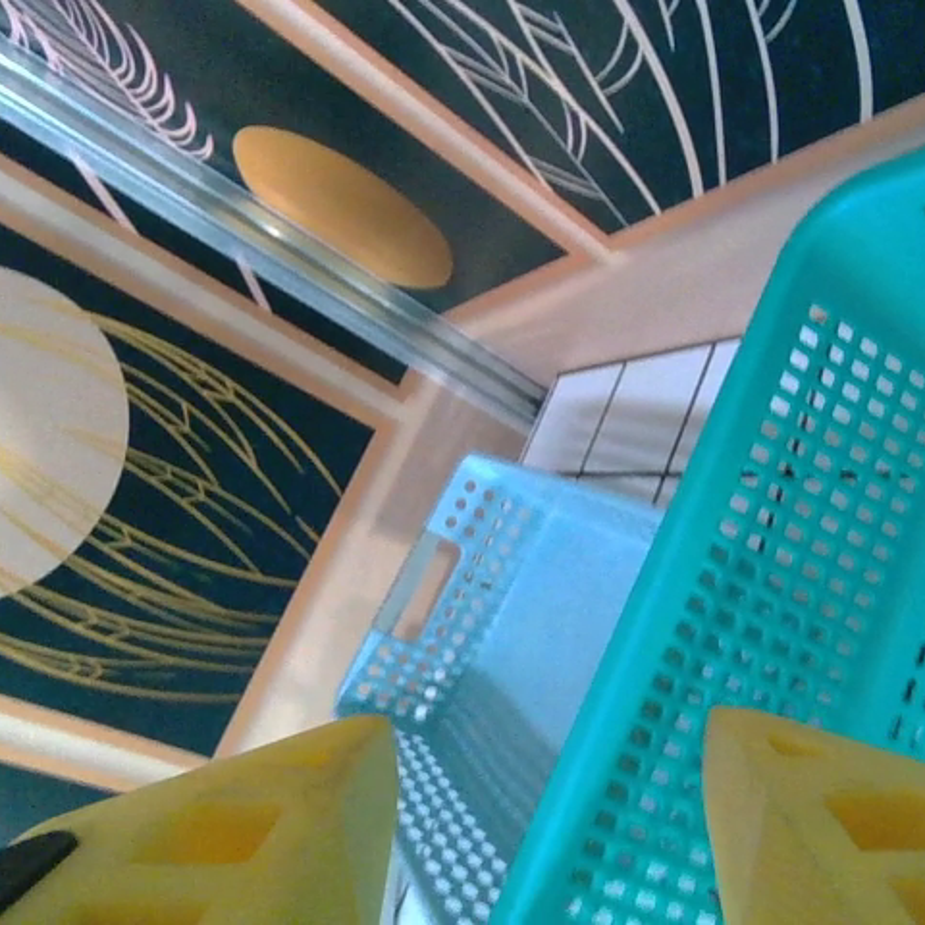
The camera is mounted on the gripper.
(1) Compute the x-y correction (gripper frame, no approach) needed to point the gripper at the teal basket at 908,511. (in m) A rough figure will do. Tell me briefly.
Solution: You'd move 0.15 meters to the right and 0.08 meters down.
